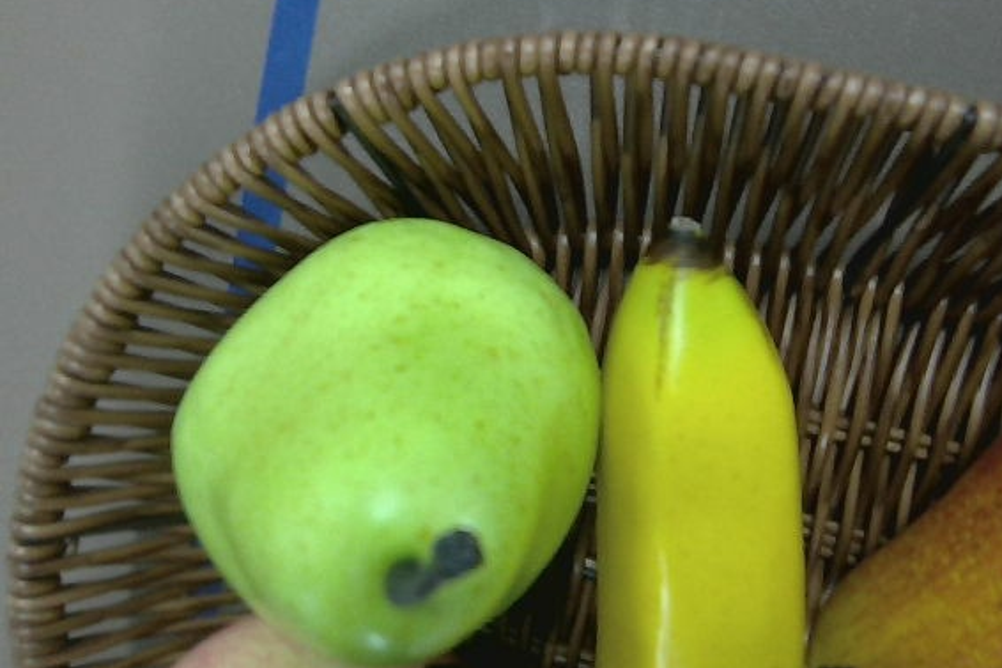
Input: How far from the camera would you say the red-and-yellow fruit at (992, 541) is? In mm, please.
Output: approx. 131 mm
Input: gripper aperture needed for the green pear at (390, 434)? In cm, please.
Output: approx. 7.1 cm
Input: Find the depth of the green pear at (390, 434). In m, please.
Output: approx. 0.118 m
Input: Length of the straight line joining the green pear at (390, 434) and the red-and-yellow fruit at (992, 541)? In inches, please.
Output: approx. 3.8 in
